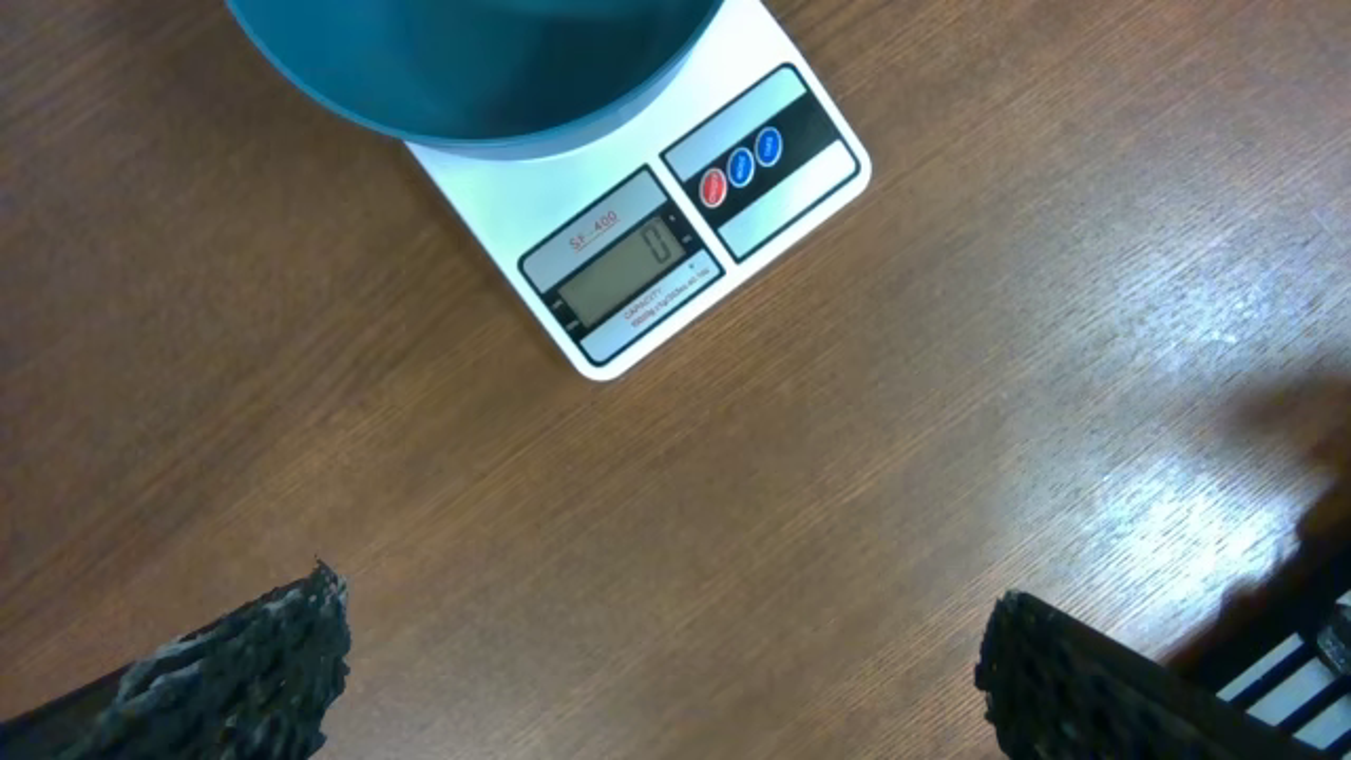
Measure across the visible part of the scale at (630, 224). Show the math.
True size ≈ 15.3 cm
Opposite edges: (502, 269), (797, 50)
Size in the image = √((797 − 502)² + (269 − 50)²) = 367 px
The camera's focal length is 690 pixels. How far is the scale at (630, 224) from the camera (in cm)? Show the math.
Distance from the camera = focal length × true size ÷ size in the image = 690 × 15.3 ÷ 367 = 28.8 cm
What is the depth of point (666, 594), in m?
0.301
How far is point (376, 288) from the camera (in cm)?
30.0
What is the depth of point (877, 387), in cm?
30.4
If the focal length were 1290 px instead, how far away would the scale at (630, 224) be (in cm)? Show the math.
Distance from the camera = focal length × true size ÷ size in the image = 1290 × 15.3 ÷ 367 = 53.8 cm
